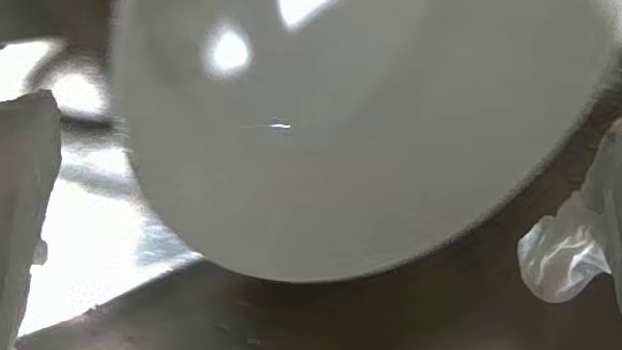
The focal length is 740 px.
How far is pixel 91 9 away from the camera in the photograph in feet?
0.560

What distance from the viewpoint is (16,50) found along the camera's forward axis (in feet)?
0.550

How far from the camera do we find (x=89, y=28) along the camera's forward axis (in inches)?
6.79

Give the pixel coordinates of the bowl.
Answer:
[368,21]

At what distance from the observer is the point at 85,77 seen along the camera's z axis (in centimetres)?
17.9
